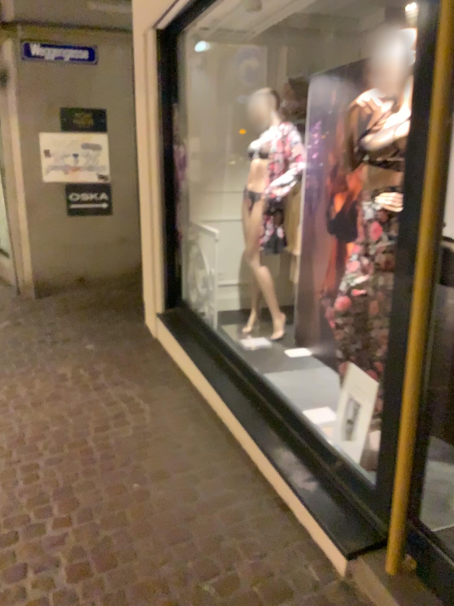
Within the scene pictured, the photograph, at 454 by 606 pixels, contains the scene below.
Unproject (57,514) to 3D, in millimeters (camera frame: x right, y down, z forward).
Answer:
(-715, 891, 2203)

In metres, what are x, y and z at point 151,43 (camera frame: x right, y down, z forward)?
(-0.58, -2.00, 3.98)

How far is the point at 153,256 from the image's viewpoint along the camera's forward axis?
456 cm

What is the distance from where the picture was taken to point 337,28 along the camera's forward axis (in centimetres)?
411

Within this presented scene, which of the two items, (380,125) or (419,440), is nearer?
(419,440)

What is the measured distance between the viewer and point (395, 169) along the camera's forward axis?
2.06m

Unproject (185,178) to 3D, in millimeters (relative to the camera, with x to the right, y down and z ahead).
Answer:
(-338, -1003, 4185)

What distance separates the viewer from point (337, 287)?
240 cm

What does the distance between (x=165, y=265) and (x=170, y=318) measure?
1.54ft

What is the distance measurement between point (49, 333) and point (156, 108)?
2258mm

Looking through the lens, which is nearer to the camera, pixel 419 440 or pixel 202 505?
pixel 419 440

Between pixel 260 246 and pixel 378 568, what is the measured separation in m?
2.46

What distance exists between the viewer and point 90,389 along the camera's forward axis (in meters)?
3.53

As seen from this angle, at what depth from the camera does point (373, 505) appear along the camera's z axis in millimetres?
1876

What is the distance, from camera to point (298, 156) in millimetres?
3465

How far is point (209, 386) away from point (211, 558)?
1430mm

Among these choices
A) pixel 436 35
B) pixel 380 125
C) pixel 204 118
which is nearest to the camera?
pixel 436 35

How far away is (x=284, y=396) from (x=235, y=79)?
260 cm

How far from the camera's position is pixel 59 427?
2994 millimetres

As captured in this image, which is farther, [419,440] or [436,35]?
[419,440]

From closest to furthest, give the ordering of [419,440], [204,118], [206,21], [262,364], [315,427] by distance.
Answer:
[419,440]
[315,427]
[262,364]
[206,21]
[204,118]

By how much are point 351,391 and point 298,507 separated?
1.88 ft

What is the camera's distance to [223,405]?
9.87 feet
